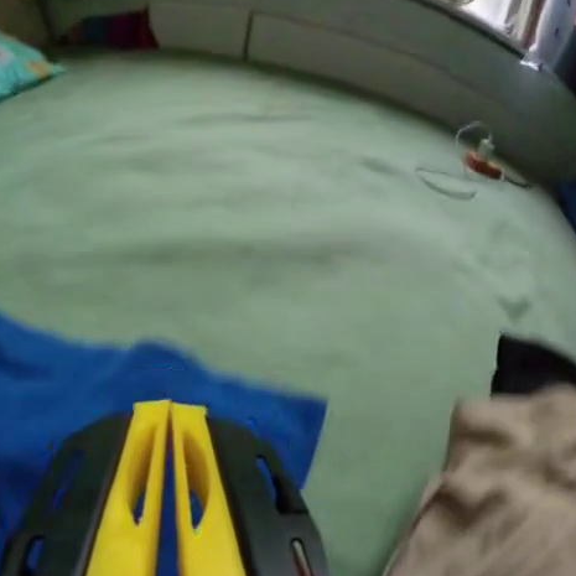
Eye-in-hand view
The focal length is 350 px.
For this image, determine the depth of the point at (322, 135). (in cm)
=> 83.9 centimetres
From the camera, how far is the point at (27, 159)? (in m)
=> 0.535 metres
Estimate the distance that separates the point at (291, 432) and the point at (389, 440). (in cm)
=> 10.1 centimetres
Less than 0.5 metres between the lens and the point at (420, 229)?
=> no
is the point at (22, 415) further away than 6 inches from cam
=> yes
